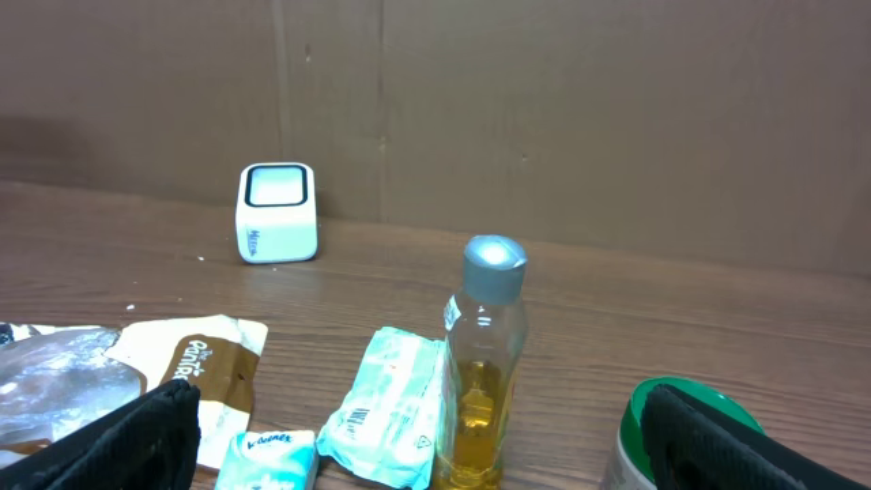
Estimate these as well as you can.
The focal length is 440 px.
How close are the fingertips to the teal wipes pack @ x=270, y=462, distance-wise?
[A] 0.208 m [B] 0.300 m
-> A
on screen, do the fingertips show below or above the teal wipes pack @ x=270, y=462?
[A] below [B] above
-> B
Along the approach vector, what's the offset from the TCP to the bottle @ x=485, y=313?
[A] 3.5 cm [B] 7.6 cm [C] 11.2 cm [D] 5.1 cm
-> C
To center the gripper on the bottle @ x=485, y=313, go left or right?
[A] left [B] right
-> B
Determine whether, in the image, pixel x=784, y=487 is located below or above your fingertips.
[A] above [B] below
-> B
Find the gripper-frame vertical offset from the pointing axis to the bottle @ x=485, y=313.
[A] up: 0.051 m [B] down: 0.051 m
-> B
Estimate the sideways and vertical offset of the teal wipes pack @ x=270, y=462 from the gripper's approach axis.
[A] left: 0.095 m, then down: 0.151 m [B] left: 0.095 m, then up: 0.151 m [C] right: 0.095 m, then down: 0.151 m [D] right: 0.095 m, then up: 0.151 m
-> A
